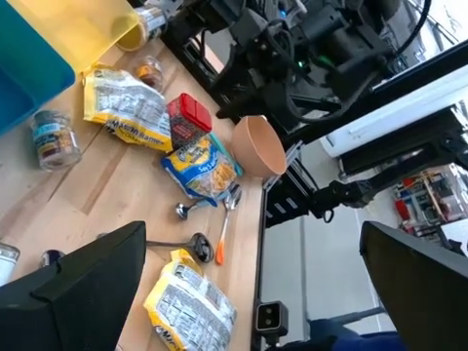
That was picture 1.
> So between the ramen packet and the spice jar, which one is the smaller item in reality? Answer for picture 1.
The spice jar.
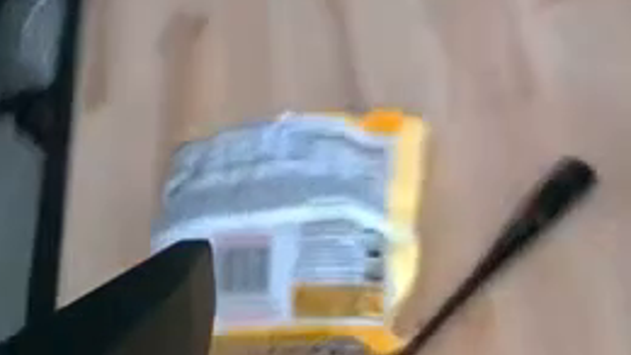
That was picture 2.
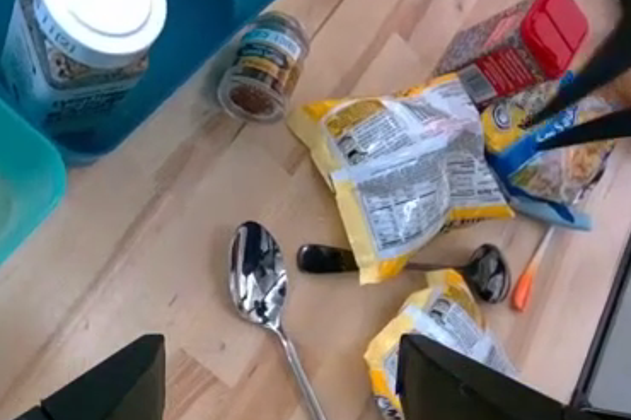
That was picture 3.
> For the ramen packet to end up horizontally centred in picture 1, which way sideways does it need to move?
Right.
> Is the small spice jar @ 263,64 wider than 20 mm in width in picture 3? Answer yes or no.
Yes.
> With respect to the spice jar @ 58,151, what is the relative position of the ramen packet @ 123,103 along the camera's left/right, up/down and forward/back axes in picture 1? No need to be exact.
Right: 37 mm, then up: 70 mm, then forward: 89 mm.
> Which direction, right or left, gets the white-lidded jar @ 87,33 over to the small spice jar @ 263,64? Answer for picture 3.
Right.
